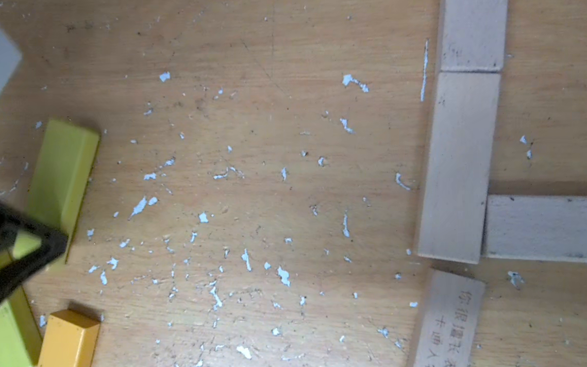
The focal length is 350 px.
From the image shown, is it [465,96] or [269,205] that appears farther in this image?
[269,205]

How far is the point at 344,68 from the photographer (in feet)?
0.697

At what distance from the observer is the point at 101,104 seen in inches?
9.14

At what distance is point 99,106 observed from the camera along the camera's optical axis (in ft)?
0.762

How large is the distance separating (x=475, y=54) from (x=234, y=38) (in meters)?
0.134

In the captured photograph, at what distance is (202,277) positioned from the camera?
208mm

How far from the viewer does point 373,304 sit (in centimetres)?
19.3

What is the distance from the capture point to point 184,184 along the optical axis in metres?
0.217

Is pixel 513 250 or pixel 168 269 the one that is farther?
pixel 168 269

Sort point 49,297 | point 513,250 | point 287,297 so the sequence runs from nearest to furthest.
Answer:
point 513,250, point 287,297, point 49,297

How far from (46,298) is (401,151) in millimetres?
249

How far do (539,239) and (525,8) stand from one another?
11.3cm

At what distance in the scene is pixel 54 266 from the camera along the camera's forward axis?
22.2cm

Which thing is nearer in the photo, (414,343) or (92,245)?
(414,343)

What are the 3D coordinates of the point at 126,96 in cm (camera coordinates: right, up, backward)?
(-11.3, 5.4, -23.0)

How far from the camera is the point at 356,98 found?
20.9 cm

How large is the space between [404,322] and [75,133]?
22.6cm

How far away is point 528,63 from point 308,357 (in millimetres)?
187

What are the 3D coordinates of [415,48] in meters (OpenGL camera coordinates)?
(0.066, 0.068, -0.208)

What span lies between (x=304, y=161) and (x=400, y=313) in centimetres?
9.6

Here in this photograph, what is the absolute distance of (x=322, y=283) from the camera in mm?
198

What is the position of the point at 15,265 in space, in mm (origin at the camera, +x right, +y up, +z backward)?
(-158, -43, -179)

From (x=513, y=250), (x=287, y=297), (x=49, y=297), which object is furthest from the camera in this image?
(x=49, y=297)
